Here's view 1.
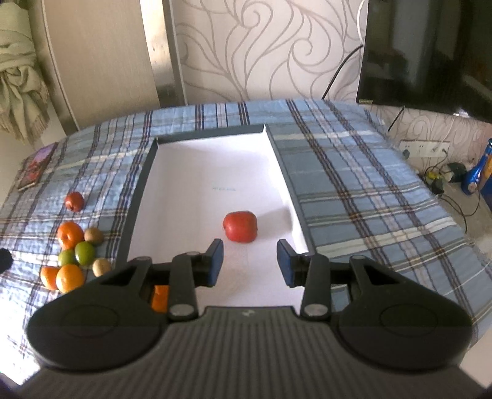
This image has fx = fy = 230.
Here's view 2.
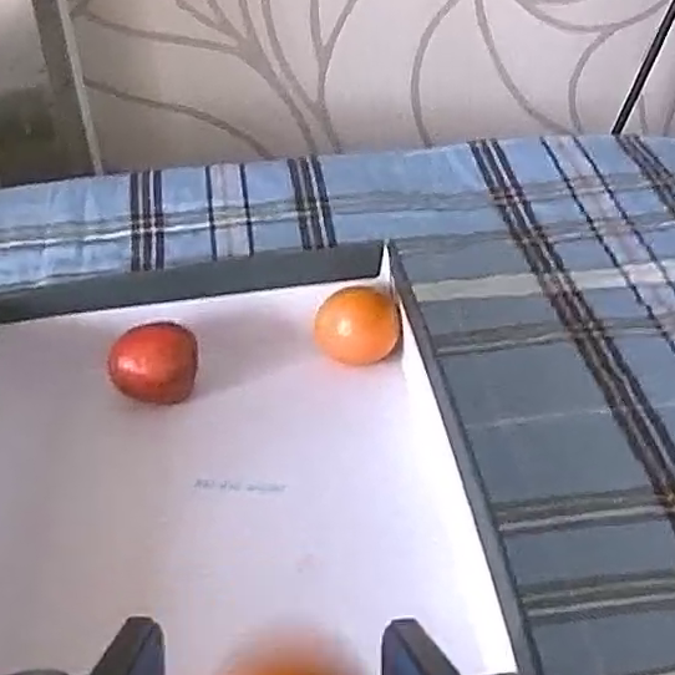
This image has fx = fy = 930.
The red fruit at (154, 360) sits 349 mm from the camera.
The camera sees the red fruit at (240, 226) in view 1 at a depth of 220 mm.
